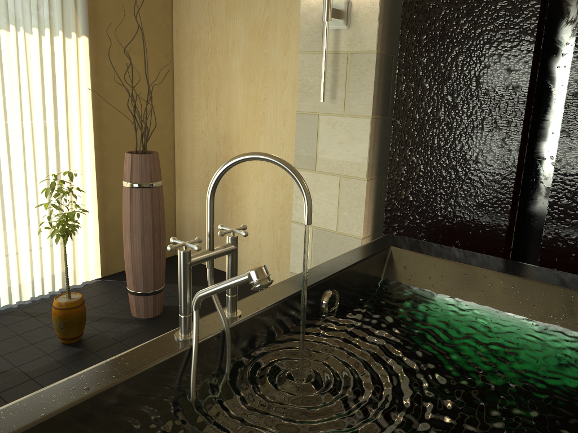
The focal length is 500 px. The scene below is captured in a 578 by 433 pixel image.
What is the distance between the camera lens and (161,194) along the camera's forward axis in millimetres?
2854

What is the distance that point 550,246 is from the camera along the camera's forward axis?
2073 mm

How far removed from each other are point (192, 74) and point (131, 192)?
1.24 m

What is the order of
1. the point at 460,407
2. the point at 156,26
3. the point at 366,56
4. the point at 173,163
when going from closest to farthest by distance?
the point at 460,407, the point at 366,56, the point at 156,26, the point at 173,163

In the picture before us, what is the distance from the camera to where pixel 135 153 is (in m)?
2.79

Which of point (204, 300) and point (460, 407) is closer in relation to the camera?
point (460, 407)

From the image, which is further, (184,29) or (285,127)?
(184,29)

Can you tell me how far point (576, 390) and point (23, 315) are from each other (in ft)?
9.29

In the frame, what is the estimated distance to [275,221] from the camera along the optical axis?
3.37m

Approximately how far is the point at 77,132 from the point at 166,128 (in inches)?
28.8

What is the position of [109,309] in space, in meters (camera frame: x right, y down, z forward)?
(-1.10, 0.62, 3.05)

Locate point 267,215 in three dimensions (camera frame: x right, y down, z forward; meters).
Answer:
(-0.14, 0.04, 3.40)

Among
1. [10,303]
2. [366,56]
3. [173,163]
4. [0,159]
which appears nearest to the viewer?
[366,56]

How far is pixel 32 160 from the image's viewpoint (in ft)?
9.82

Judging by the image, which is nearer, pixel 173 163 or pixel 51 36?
pixel 51 36

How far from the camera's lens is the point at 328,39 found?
2417mm

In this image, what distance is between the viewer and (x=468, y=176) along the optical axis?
2230 millimetres

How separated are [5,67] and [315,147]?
1774 mm

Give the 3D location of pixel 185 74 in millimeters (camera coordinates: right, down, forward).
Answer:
(-759, -984, 3666)

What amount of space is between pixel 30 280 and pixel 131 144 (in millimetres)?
1122

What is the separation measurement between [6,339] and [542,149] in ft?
9.37

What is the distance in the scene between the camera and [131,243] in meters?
2.83

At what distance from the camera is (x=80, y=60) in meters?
3.11
